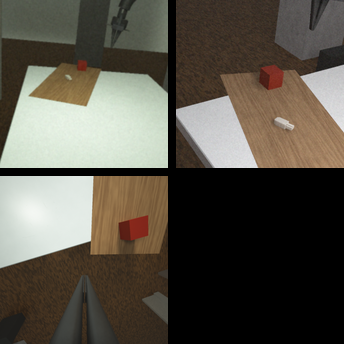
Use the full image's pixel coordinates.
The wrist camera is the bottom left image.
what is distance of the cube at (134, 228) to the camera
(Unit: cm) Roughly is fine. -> 19
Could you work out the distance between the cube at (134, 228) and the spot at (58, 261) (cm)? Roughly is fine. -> 91
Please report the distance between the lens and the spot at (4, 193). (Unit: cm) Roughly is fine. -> 18
